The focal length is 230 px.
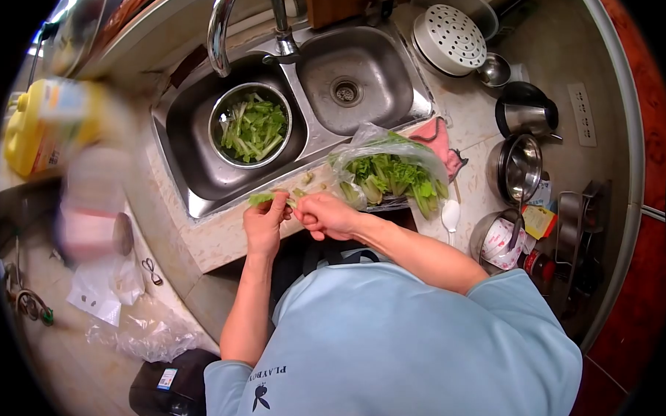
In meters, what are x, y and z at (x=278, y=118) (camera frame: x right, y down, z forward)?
(-0.159, -0.261, 0.612)

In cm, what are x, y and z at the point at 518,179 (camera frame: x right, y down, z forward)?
(57.0, -8.6, 52.3)

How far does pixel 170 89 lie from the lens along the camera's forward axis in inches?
18.28

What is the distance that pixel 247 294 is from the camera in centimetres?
34.6

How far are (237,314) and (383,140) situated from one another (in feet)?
1.436

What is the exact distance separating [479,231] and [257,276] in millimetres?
597

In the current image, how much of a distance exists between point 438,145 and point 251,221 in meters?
0.472

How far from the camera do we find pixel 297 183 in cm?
51.4

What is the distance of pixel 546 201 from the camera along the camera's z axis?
486mm

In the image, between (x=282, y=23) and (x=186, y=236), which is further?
(x=186, y=236)

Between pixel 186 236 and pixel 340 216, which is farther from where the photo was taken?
pixel 186 236

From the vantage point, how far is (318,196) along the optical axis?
39.0 centimetres

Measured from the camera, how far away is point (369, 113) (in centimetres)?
66.2

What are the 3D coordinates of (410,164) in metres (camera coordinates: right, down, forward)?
(0.166, -0.094, 0.462)

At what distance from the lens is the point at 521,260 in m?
0.604

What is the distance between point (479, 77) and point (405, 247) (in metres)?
0.560

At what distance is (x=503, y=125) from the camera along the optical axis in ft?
1.679

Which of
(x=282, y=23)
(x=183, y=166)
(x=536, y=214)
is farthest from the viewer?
(x=183, y=166)

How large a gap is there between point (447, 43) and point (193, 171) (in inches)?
33.29

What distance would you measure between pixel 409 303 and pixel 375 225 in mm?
153

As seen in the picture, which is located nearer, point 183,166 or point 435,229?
point 435,229

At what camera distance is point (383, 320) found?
0.238m

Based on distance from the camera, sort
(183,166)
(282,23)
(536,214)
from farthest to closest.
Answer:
(183,166)
(536,214)
(282,23)
